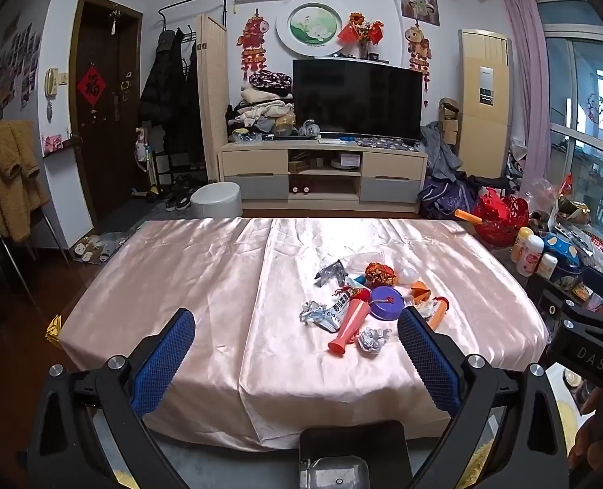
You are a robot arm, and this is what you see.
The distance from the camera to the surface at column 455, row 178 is 5.3 ft.
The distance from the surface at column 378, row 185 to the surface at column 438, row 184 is 1.6 ft.
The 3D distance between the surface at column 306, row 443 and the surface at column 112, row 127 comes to 8.8 ft.
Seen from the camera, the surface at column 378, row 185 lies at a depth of 5.5 ft.
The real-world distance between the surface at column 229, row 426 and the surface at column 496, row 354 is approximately 1.6 ft.
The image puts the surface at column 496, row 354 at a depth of 1.0 ft.
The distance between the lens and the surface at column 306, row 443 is 1.1 ft.
